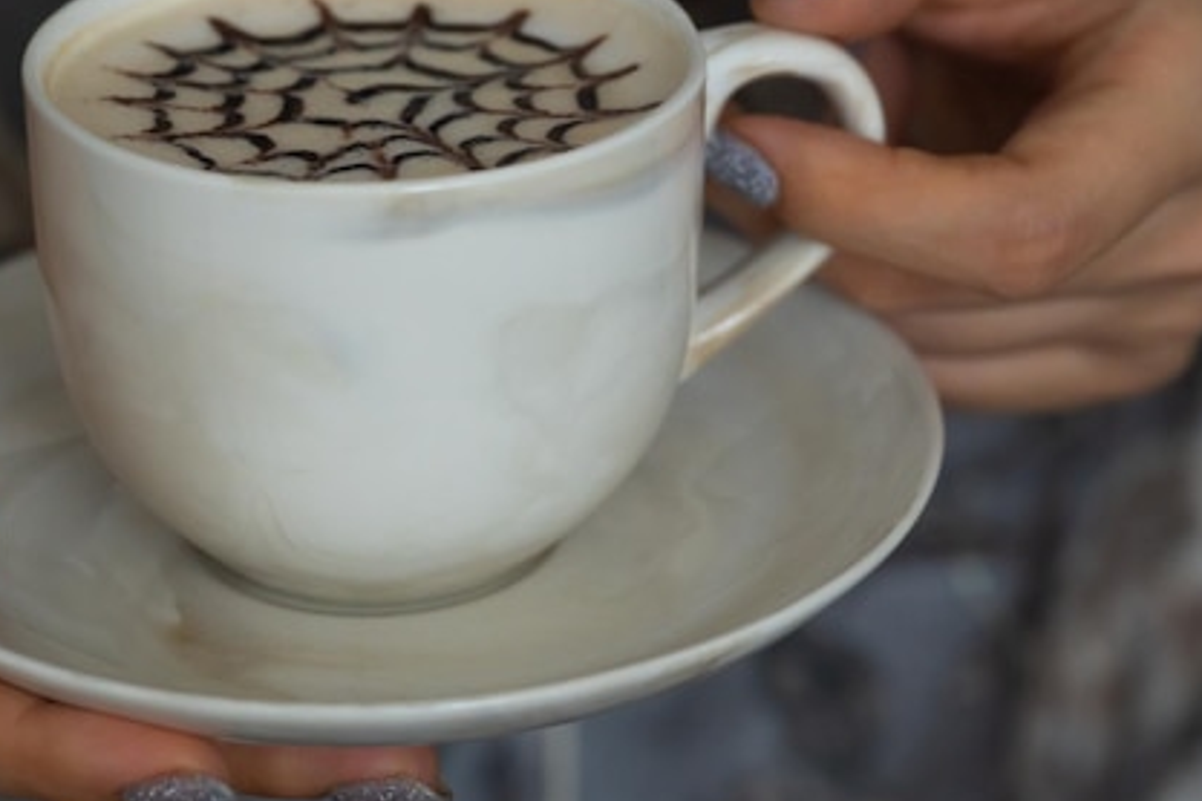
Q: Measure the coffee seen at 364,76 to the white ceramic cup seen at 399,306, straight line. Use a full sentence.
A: The vector from the coffee seen at 364,76 to the white ceramic cup seen at 399,306 has a length of 5.7 cm.
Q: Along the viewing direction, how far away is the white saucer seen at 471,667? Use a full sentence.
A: In this image, the depth of the white saucer seen at 471,667 is roughly 42.2 cm.
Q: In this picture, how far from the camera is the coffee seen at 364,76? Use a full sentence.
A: The estimated depth of the coffee seen at 364,76 from the camera is 44.9 cm.
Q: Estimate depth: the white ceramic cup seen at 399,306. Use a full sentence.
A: From where the picture was taken, the white ceramic cup seen at 399,306 is about 40.1 cm away.
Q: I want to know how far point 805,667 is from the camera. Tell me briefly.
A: The scene depth at point 805,667 is 59.3 cm.
